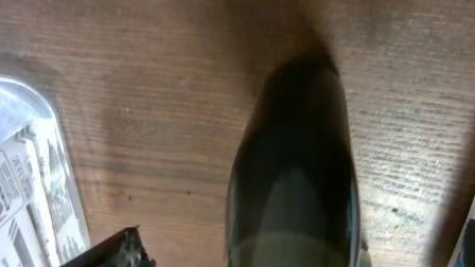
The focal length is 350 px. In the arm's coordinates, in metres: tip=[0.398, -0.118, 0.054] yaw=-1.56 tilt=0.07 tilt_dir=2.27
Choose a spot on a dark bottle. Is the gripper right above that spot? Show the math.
Dark bottle: at (295, 185)
Where the gripper would land: (298, 133)
Error right in the image ~ 0.001 m
Error up in the image ~ 0.024 m (measured parallel to the ground, though from here the point appears below the landing spot)
Image right, in the arm's axes = (cos(yaw), sin(yaw)) = (cos(-1.56), sin(-1.56)) = (0.011, -1.000)
Image up, in the arm's axes = (-sin(yaw), cos(yaw)) = (1.000, 0.011)
Move = error right * image right + error up * image up = 0.001 * (0.011, -1.000) + 0.024 * (1.000, 0.011) = (0.024, -0.001) m
Goal = tip + move = (0.398, -0.118) + (0.024, -0.001) = (0.422, -0.119) m
Length of the move = sqrt(0.024**2 + (-0.001)**2) = 0.024 m
Lined up (within 0.02 m)? 0.024 >= 0.02, so no
